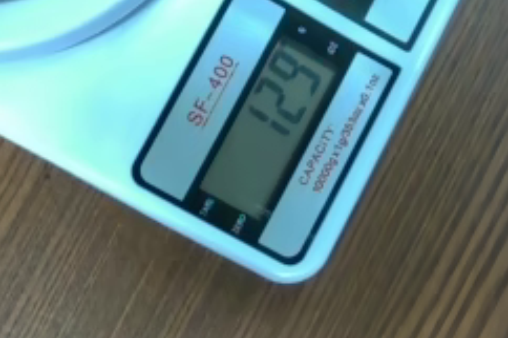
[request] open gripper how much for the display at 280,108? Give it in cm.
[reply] Around 2.0 centimetres across.
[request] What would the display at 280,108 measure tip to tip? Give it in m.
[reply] around 0.052 metres
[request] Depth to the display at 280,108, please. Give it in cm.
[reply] Close to 20.0 centimetres.
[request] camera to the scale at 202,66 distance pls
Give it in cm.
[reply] Depth: 19.8 centimetres.
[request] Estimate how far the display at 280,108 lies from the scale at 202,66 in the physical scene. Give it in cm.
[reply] About 2.6 centimetres apart.
